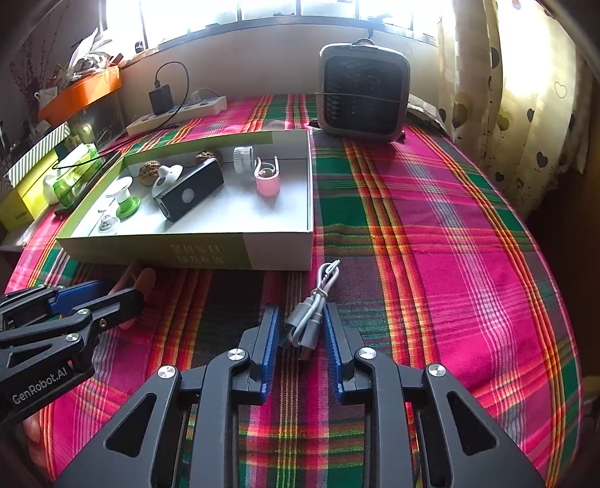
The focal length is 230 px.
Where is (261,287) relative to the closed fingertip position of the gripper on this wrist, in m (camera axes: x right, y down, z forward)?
(-0.024, -0.014, 0.013)

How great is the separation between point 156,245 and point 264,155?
15.3cm

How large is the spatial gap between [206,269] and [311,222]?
0.08 m

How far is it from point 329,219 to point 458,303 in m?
0.12

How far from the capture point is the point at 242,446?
80 mm

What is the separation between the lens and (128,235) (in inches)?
4.80

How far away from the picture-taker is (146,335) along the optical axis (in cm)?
11.8

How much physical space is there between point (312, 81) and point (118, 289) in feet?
1.86

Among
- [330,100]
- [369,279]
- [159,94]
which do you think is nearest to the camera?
[369,279]

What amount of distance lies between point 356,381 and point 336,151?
0.817ft

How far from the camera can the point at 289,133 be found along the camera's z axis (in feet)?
0.70

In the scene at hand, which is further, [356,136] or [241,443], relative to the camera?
[356,136]

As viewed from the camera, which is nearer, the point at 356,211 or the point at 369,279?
the point at 369,279

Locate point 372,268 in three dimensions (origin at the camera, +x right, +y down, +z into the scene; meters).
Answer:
(0.050, 0.011, 0.149)

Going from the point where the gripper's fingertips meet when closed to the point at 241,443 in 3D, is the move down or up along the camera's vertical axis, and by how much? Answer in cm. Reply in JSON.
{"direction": "down", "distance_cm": 5.7}

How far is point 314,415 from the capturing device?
93 mm

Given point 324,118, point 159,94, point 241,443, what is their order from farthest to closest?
point 159,94
point 324,118
point 241,443

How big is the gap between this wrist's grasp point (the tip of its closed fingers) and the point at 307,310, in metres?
0.01

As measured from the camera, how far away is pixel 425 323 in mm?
121

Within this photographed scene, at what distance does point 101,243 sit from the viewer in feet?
0.42

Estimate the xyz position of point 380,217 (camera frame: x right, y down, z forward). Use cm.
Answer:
(6.7, -2.8, 18.0)

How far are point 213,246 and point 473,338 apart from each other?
17.4cm

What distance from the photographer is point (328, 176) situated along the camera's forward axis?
219 millimetres

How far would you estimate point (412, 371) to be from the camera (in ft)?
0.23

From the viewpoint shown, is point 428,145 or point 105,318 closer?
point 105,318

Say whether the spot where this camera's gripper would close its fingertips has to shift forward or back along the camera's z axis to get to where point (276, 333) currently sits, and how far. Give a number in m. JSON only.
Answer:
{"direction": "back", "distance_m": 0.031}

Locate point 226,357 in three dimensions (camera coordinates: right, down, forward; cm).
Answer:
(-2.6, 3.9, 7.6)
